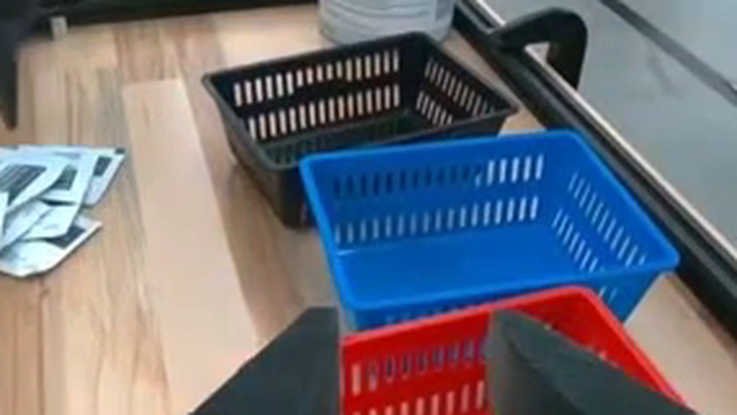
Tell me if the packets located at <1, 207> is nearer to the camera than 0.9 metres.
Yes
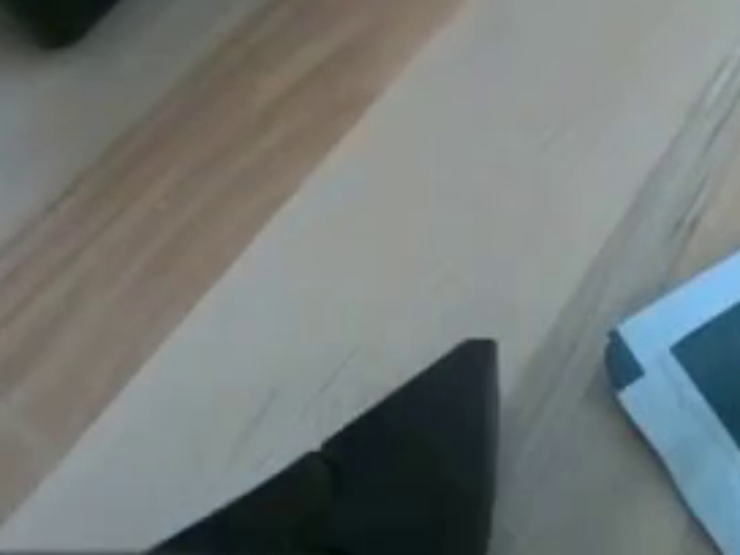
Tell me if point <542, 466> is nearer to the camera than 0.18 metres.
Yes
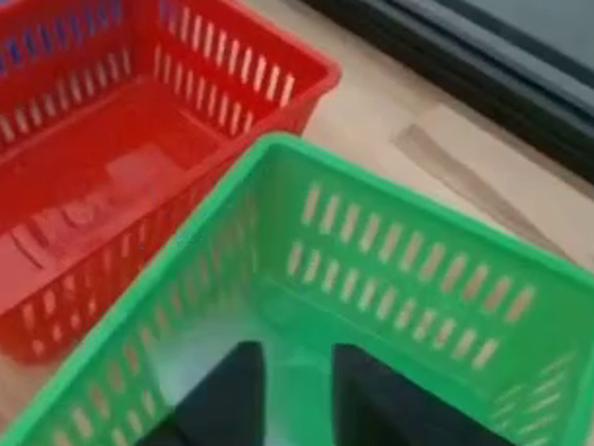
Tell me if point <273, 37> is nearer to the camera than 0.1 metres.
No
